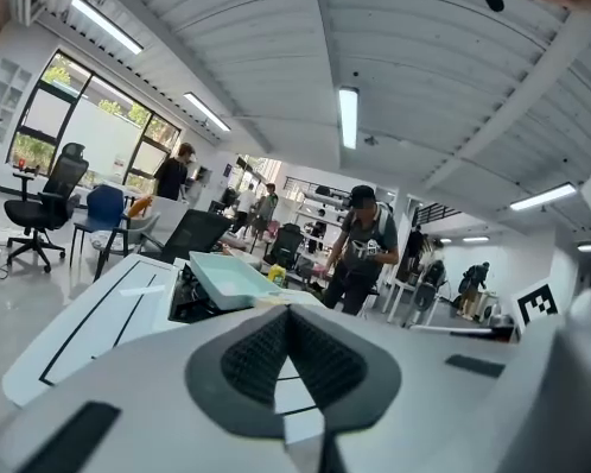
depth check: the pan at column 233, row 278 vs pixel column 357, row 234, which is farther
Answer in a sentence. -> Of the pan at column 233, row 278 and pixel column 357, row 234, the more remote from the camera is pixel column 357, row 234.
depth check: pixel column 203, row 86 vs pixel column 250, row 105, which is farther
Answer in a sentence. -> Of pixel column 203, row 86 and pixel column 250, row 105, the more remote from the camera is pixel column 250, row 105.
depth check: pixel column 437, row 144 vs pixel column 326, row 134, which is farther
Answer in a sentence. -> Of pixel column 437, row 144 and pixel column 326, row 134, the more remote from the camera is pixel column 326, row 134.
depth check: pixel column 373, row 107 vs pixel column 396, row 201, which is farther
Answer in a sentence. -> Of pixel column 373, row 107 and pixel column 396, row 201, the more remote from the camera is pixel column 396, row 201.
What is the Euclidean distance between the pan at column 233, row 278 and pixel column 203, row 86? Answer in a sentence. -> Taking depth into account, the pan at column 233, row 278 and pixel column 203, row 86 are 3.06 m apart.
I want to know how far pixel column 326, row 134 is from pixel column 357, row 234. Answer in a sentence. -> The direct distance between pixel column 326, row 134 and pixel column 357, row 234 works out to 2.26 m.
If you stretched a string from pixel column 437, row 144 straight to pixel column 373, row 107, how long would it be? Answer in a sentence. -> Going straight from pixel column 437, row 144 to pixel column 373, row 107 covers 1.11 m.
